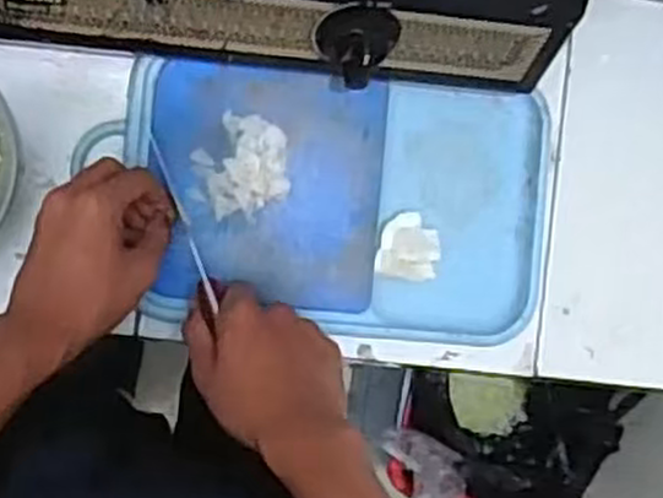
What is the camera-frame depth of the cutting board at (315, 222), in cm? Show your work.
Edge pixels: (72, 170), (543, 219)
True size parallel to the image plane ≈ 33.2 cm
Size in pixels = sqrt((543 - 72)^2 + (219 - 170)^2) = 474 px
Focal length ≈ 950 px
Distance from the camera = focal length * true size / size in pixels = 950 * 33.2 / 474 = 66.5 cm
